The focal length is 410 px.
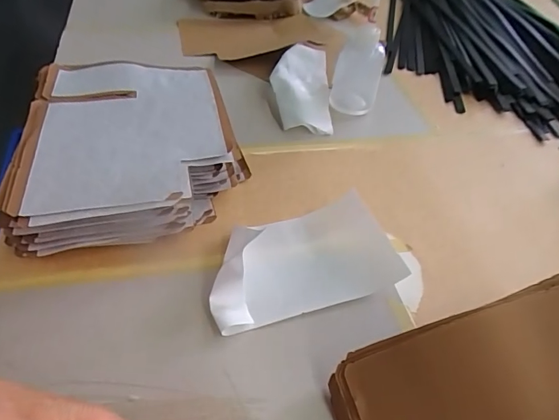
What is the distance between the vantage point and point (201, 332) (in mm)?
344

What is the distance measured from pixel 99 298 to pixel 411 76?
0.597 metres

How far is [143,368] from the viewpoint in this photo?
0.317 metres

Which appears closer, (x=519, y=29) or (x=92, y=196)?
(x=92, y=196)

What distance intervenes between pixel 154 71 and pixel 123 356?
13.25 inches

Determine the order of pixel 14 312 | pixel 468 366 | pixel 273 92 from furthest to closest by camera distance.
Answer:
pixel 273 92 > pixel 14 312 > pixel 468 366

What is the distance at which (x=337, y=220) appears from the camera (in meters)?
0.438

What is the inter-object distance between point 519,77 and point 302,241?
1.684 ft

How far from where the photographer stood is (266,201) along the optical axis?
45.9cm

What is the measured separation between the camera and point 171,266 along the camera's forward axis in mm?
386

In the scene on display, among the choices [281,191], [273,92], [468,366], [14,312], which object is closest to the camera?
[468,366]

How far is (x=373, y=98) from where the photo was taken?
61.8 centimetres

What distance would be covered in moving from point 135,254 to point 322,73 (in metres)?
0.395

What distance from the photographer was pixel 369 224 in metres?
0.427

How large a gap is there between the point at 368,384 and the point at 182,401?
13.9 cm

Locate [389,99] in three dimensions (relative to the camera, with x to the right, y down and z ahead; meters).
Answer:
(0.168, -0.170, 0.634)

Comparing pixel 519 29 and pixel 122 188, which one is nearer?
pixel 122 188

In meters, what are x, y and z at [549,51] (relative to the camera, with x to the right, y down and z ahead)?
(0.497, -0.293, 0.772)

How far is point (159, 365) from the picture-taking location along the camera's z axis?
32.1 centimetres

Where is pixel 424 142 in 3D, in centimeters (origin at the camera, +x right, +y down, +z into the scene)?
(19.7, -9.2, 56.4)

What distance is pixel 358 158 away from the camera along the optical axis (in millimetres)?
526

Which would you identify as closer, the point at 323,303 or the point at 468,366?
the point at 468,366

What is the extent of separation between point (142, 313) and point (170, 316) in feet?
0.079
